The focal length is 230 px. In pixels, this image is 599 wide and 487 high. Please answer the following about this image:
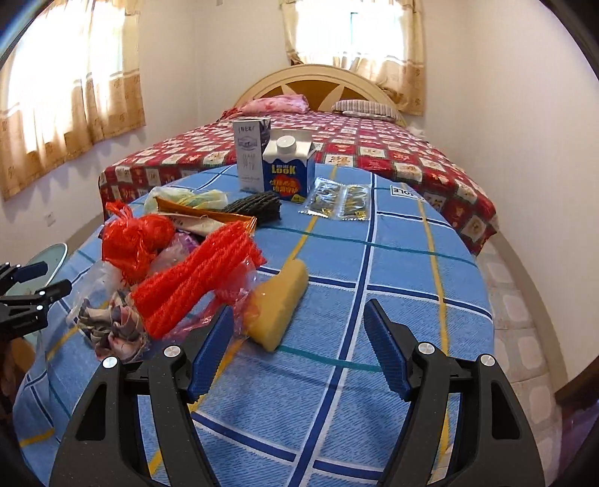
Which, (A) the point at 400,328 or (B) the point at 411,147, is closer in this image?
(A) the point at 400,328

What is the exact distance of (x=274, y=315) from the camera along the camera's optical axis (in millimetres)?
161

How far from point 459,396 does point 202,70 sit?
3339 millimetres

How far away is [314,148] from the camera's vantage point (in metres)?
0.36

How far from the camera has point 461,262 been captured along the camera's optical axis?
8.84 inches

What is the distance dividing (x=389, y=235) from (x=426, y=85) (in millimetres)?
2544

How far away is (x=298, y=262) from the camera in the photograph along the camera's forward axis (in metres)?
0.20

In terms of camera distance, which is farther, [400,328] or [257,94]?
[257,94]

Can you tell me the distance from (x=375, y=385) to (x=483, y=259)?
1.56 m

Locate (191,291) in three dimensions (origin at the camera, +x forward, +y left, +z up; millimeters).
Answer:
(146, 72, -31)

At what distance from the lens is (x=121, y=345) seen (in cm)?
12.9

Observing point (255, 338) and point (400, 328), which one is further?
point (255, 338)

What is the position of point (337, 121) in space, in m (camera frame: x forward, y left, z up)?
(1.385, -0.276, 0.836)

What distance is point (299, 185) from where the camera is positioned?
354mm

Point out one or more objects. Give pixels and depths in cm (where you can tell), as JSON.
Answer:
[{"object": "red patterned cover", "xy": [412, 157], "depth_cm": 61.8}, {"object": "blue carton", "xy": [286, 169], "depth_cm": 34.3}, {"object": "tiled floor strip", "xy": [520, 300]}, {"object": "pillow", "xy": [277, 103], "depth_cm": 184.8}, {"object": "grey carton", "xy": [249, 150], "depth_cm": 35.8}, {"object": "blue checked cloth", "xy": [404, 270], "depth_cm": 22.3}]

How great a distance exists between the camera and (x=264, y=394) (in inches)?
5.02

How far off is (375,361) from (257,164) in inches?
13.19

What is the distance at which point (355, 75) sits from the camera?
186.5 centimetres
